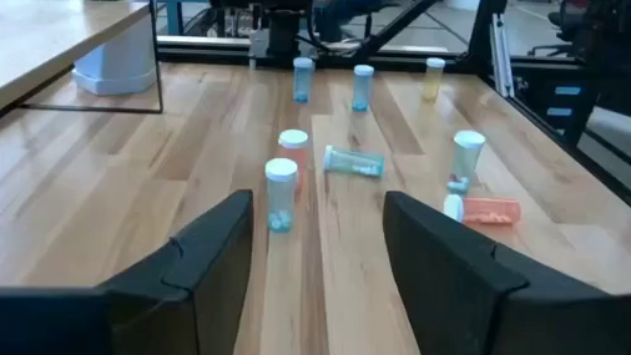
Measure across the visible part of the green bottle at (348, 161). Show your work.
Actual size ~ 6.2 cm
Edge pixels: (325, 157), (382, 168)
Size in pixels = sqrt((382 - 325)**2 + (168 - 157)**2) = 58 px
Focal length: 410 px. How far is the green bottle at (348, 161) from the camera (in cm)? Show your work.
Depth = focal length * actual size / size in pixels = 410 * 6.2 / 58 = 43.8 cm
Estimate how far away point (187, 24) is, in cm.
200.1
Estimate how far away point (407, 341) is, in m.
0.27
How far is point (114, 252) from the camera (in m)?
0.32
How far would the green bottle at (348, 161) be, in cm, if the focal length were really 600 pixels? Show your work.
Depth = focal length * actual size / size in pixels = 600 * 6.2 / 58 = 64.1 cm
